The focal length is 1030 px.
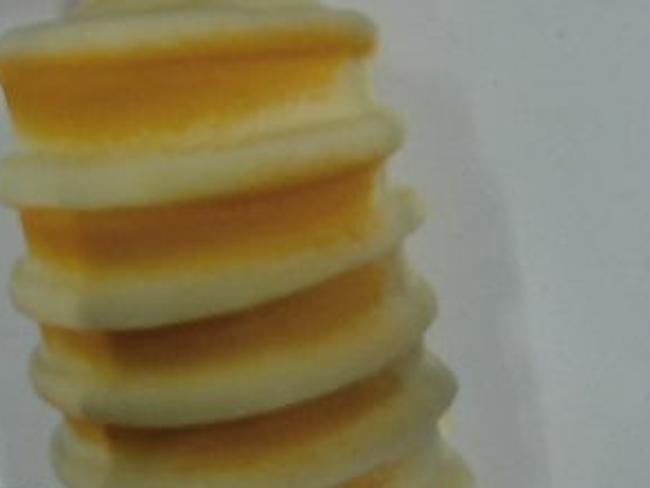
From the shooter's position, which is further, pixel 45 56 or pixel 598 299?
pixel 598 299

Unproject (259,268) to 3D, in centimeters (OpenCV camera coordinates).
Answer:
(-0.9, 0.3, 14.3)

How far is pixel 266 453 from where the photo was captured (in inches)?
5.99

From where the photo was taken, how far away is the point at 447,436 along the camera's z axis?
202 mm

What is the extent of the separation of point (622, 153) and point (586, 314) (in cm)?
3.1

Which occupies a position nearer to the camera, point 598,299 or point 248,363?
point 248,363

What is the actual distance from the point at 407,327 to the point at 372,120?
32 mm

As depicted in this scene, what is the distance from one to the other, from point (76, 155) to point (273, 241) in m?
0.03

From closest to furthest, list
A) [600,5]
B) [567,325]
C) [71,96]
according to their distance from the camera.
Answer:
1. [71,96]
2. [600,5]
3. [567,325]

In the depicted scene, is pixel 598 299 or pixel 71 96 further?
pixel 598 299

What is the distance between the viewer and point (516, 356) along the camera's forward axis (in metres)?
0.20

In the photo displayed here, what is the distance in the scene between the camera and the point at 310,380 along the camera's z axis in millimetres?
149

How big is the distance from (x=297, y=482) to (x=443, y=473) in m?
0.03

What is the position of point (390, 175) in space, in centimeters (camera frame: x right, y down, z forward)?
(1.2, -1.2, 18.3)

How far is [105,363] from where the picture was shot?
0.494 ft

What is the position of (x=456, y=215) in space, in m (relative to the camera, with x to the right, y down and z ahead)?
(0.024, -0.005, 0.187)

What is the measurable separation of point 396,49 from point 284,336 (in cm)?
5.7

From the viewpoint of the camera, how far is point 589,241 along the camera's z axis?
19.0 cm

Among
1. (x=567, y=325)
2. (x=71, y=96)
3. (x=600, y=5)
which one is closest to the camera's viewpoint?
(x=71, y=96)

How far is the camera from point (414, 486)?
6.55 inches

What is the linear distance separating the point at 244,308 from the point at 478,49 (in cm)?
6.5

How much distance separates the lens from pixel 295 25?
140mm

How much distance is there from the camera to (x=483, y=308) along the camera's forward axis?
19.3 centimetres
